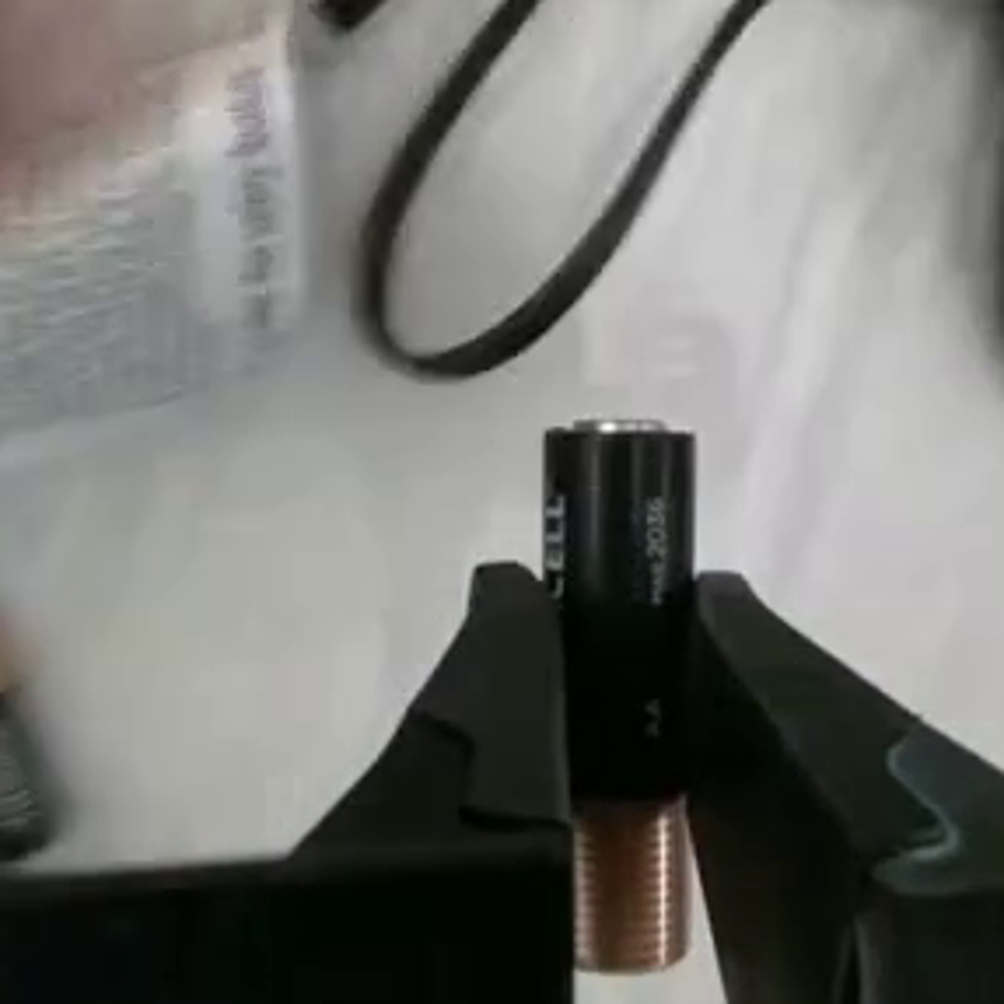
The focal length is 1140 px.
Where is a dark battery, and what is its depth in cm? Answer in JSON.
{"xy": [620, 460], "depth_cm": 10.1}
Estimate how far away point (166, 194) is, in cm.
15.7
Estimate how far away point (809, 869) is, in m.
0.069
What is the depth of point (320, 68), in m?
0.192
